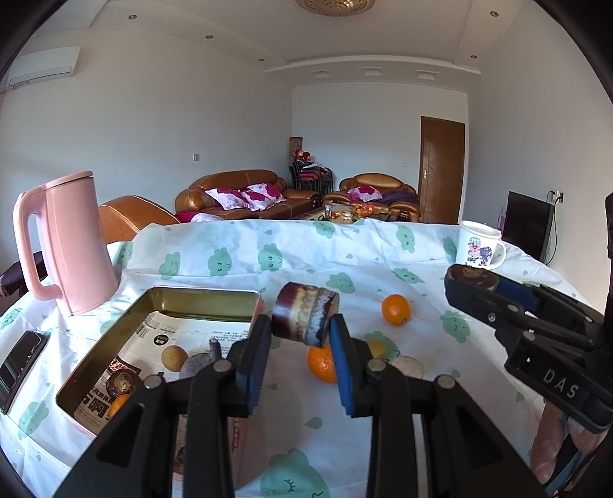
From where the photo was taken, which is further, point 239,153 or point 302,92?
point 302,92

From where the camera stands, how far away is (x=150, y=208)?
1112 mm

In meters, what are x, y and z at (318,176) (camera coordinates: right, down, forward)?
(0.328, -1.521, 3.955)

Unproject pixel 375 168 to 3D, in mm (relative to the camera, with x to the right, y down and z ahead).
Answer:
(1421, -1765, 3999)

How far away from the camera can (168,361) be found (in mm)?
178

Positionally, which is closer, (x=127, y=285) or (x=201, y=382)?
(x=201, y=382)

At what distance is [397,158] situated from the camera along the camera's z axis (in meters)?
3.779

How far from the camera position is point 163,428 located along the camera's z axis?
0.158 feet

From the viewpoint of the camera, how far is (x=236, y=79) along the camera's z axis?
269.7 cm

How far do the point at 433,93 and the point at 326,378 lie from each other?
498.0 cm

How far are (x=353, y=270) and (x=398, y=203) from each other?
3295 mm

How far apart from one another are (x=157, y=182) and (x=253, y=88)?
7.773 feet

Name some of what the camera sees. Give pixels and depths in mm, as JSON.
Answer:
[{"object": "tabletop", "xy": [237, 264], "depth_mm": 405}, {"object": "tin", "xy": [202, 304], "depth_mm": 260}, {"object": "orange", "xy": [321, 363], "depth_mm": 179}]

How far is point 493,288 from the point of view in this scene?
109 mm

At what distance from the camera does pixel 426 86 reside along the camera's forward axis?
9.823 ft

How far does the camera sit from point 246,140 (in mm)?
3279

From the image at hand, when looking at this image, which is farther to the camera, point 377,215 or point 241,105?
point 241,105

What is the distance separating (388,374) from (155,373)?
0.708 feet
